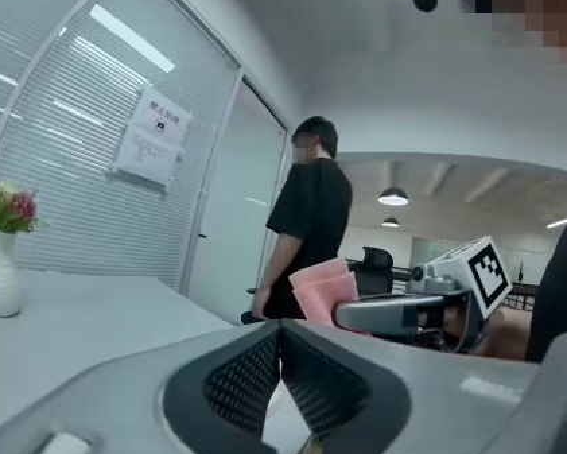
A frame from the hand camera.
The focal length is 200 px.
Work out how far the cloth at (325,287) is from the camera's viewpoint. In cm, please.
18.9cm.
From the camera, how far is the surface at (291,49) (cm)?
212.2cm.
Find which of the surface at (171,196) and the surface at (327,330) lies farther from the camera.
The surface at (171,196).
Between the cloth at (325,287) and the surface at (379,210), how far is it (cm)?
484.0cm.
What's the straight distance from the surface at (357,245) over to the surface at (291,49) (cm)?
404.6cm.
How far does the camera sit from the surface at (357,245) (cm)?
459.3cm.
